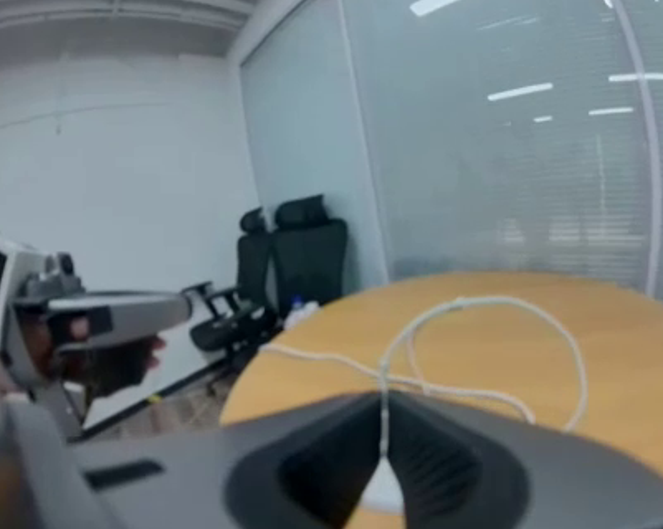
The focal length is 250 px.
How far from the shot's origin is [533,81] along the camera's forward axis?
1.726 ft

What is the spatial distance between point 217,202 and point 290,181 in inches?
27.77

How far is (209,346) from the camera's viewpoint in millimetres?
1500

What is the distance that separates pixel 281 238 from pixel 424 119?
993 mm

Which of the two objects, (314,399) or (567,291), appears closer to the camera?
(314,399)

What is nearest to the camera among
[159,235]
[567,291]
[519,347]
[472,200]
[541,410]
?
[541,410]

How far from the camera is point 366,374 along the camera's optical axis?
0.41 meters

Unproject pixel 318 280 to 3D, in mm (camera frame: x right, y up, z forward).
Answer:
(-71, -83, 1330)

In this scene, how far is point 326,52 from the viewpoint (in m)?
1.10

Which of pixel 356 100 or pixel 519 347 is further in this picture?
pixel 356 100

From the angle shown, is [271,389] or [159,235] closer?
[271,389]

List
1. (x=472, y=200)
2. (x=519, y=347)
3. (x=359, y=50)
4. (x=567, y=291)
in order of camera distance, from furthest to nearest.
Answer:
(x=359, y=50) → (x=472, y=200) → (x=567, y=291) → (x=519, y=347)

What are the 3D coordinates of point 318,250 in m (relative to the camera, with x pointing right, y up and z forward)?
(-0.071, 0.075, 1.338)

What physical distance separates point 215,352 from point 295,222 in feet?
4.32

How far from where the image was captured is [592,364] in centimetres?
24.3

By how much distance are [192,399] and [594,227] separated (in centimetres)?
237.7

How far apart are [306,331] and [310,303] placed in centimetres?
70.8

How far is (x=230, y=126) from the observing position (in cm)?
192.9

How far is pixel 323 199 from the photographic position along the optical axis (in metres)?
1.30

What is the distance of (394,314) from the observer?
634 mm

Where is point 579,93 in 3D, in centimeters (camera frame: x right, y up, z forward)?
(71.7, 54.3, 43.2)

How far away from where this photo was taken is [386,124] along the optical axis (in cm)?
98.6

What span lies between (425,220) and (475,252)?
24.6 cm
